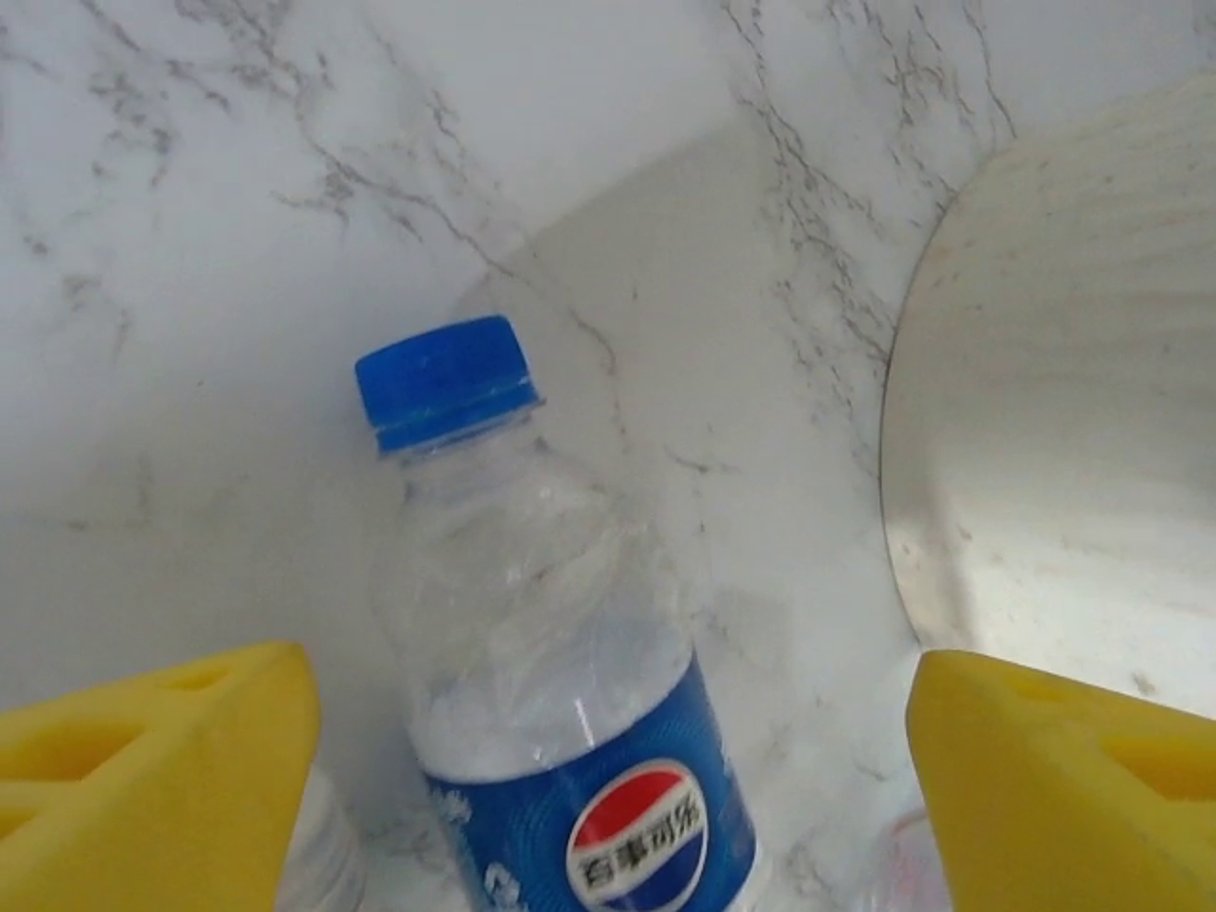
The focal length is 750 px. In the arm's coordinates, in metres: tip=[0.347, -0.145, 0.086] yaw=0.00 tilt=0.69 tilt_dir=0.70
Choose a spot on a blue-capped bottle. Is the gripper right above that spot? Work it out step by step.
Blue-capped bottle: pixel (563, 730)
Spot straight below the gripper: (490, 604)
Gap right in the image ~ 0.006 m
Gap up in the image ~ -0.017 m
Image right, in the arm's axes = (cos(yaw), sin(yaw)) = (cos(0.00), sin(0.00)) = (1.000, 0.000)
Image up, in the arm's axes = (-sin(yaw), cos(yaw)) = (0.000, 1.000)
Move = gap right * image right + gap up * image up = 0.006 * (1.000, 0.000) + (-0.017) * (0.000, 1.000) = (0.006, -0.017) m
Goal = tip + move = (0.347, -0.145) + (0.006, -0.017) = (0.353, -0.162) m
Distance to move = sqrt(0.006**2 + (-0.017)**2) = 0.018 m
Lined up (within 0.02 m)? 0.018 < 0.02, so yes
